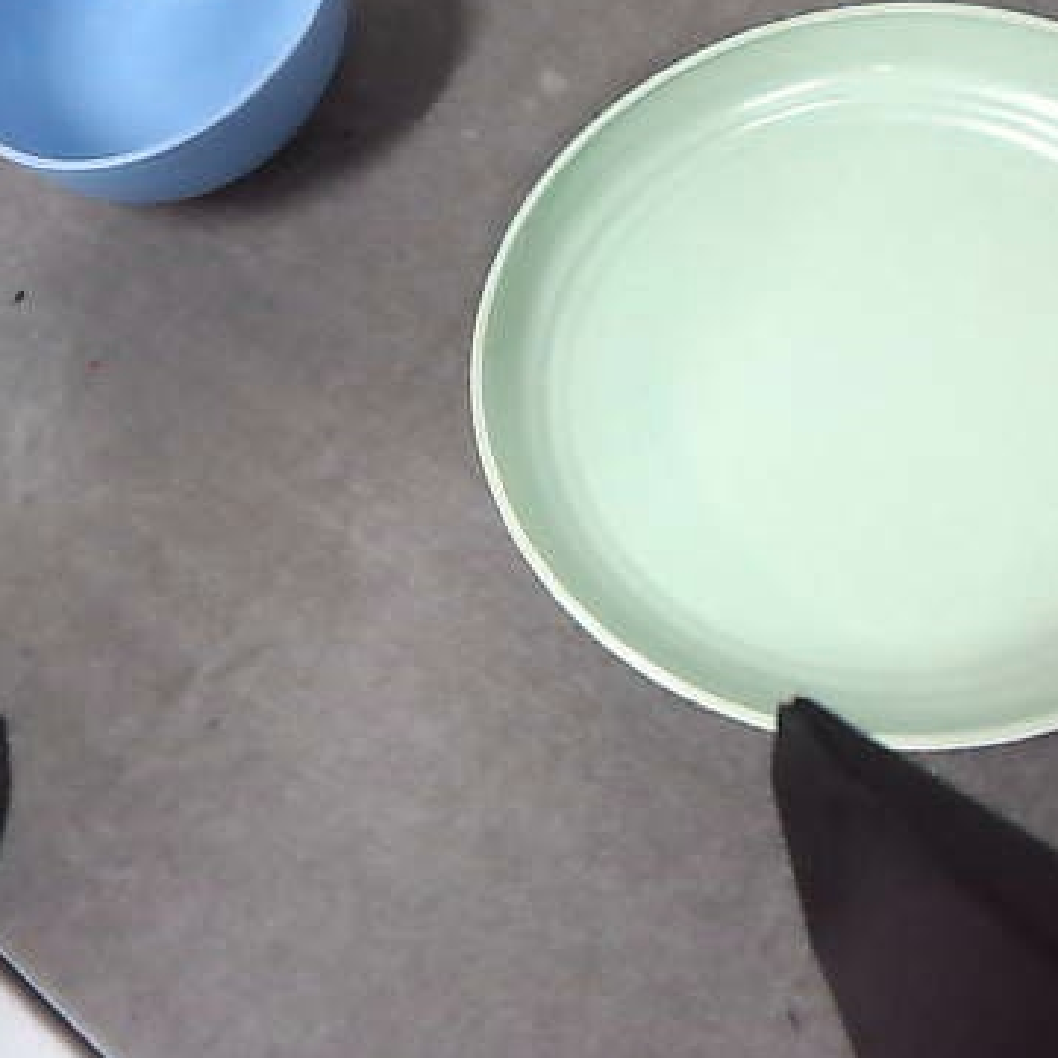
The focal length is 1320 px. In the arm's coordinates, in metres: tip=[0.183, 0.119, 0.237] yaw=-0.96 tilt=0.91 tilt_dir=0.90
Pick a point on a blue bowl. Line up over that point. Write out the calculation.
Blue bowl: pixel (142, 27)
Spot straight below the gripper: (697, 980)
Error right in the image ≈ -0.160 m
Error up in the image ≈ 0.311 m
Image right, in the arm's axes = (cos(yaw), sin(yaw)) = (cos(-0.96), sin(-0.96)) = (0.574, -0.819)
Image up, in the arm's axes = (-sin(yaw), cos(yaw)) = (0.819, 0.574)
Move = error right * image right + error up * image up = -0.160 * (0.574, -0.819) + 0.311 * (0.819, 0.574) = (0.163, 0.310) m
Goal = tip + move = (0.183, 0.119) + (0.163, 0.310) = (0.346, 0.429) m
Distance to move = sqrt(0.163^2 + 0.310^2) = 0.350 m
Lined up to begin with (within 0.02 m)? 0.350 >= 0.02, so no
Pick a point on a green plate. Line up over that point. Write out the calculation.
Green plate: pixel (891, 336)
Spot straight below the gripper: (697, 980)
Error right in the image ≈ 0.066 m
Error up in the image ≈ 0.153 m
Image right, in the arm's axes = (cos(yaw), sin(yaw)) = (cos(-0.96), sin(-0.96)) = (0.574, -0.819)
Image up, in the arm's axes = (-sin(yaw), cos(yaw)) = (0.819, 0.574)
Move = error right * image right + error up * image up = 0.066 * (0.574, -0.819) + 0.153 * (0.819, 0.574) = (0.163, 0.034) m
Goal = tip + move = (0.183, 0.119) + (0.163, 0.034) = (0.346, 0.153) m
Distance to move = sqrt(0.163^2 + 0.034^2) = 0.167 m
Lined up to begin with (within 0.02 m)? 0.167 >= 0.02, so no
